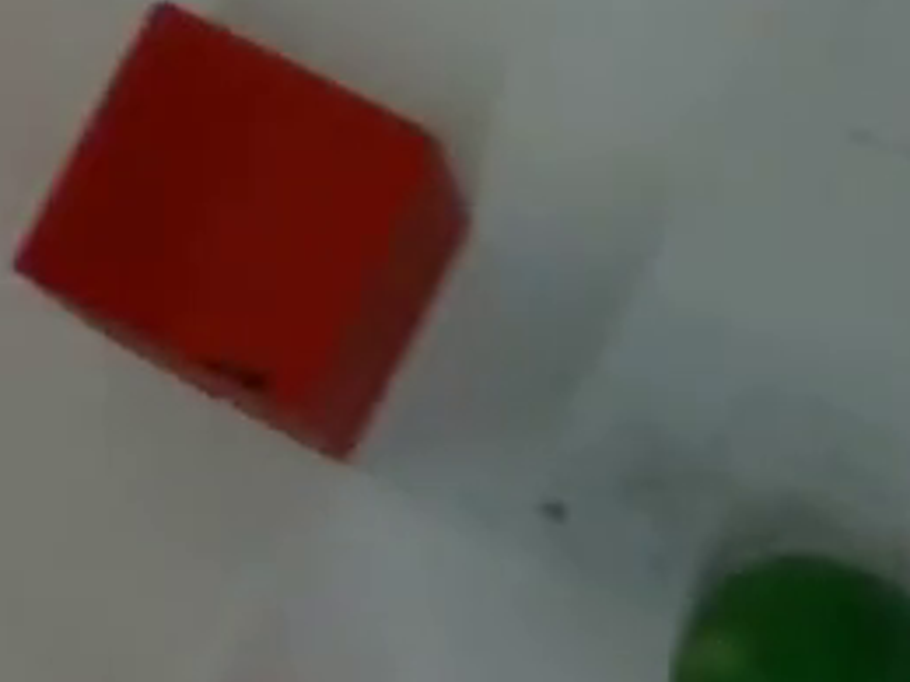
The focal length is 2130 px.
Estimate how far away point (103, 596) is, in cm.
36.0
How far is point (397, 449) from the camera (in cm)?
36.2
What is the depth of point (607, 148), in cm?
36.8
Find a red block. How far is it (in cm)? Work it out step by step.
Position in the image: (257, 225)
Endpoints: (82, 139), (420, 314)
Size in the image = √((420 − 82)² + (314 − 139)²) = 381 px
Physical size ≈ 6.1 cm
Distance = focal length × physical size / size in the image = 2130 × 6.1 / 381 = 34.1 cm
